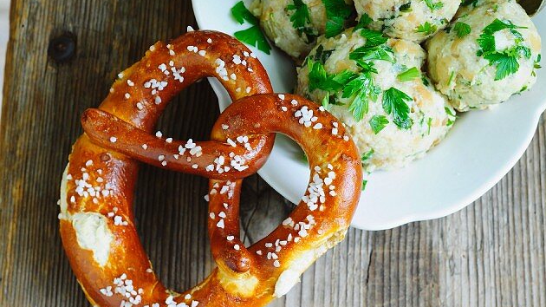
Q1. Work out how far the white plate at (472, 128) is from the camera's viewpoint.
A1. 0.729 meters from the camera.

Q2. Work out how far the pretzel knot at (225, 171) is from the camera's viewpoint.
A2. 0.705 meters from the camera.

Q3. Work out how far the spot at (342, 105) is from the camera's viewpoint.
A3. 0.698 meters from the camera.

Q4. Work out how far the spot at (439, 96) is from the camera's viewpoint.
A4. 0.716 meters from the camera.

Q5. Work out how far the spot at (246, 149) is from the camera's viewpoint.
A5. 0.702 meters from the camera.

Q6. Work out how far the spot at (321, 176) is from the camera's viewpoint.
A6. 0.689 meters from the camera.

